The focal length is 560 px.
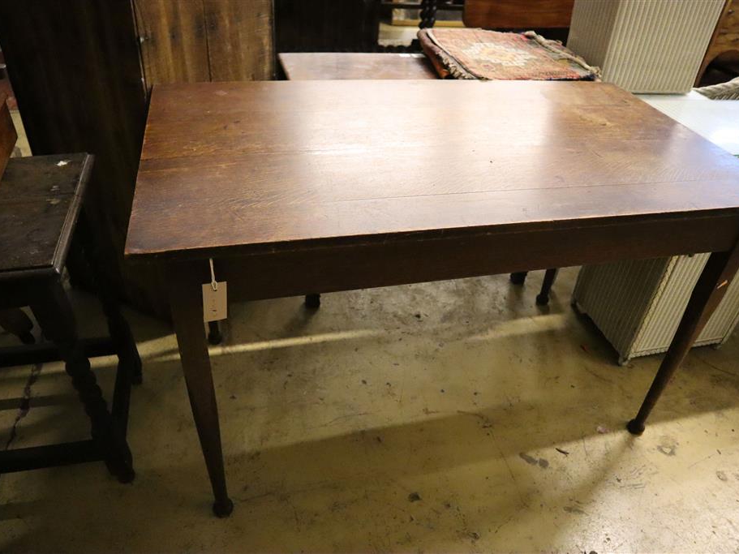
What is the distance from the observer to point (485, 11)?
10.3 ft

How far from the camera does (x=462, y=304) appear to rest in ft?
6.92

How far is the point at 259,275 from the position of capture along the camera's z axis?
982 mm

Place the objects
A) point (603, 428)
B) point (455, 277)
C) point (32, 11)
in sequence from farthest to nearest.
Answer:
point (603, 428)
point (32, 11)
point (455, 277)

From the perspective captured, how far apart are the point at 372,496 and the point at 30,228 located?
1001 mm

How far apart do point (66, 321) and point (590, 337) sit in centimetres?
165

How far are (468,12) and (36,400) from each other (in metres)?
2.80

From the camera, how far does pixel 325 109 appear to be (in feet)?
4.55

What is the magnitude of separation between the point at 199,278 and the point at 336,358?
3.15ft

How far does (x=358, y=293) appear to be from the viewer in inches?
84.3

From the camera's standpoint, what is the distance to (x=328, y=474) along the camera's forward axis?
1511mm

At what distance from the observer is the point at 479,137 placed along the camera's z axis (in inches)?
51.1

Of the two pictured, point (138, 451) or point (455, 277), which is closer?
point (455, 277)

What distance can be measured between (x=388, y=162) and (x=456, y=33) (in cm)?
118

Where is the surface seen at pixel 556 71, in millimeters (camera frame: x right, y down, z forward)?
(591, -650, 1774)

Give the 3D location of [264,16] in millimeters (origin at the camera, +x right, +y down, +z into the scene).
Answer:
(-343, -855, 1864)

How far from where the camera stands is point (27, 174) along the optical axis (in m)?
1.23

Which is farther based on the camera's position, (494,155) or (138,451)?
(138,451)

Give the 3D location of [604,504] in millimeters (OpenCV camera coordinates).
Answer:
(620, 601, 1472)

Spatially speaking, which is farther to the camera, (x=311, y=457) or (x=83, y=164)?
(x=311, y=457)

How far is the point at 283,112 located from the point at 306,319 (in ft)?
2.79

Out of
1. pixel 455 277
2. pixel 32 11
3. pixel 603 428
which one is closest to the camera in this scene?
pixel 455 277

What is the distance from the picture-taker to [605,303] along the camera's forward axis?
1920 mm
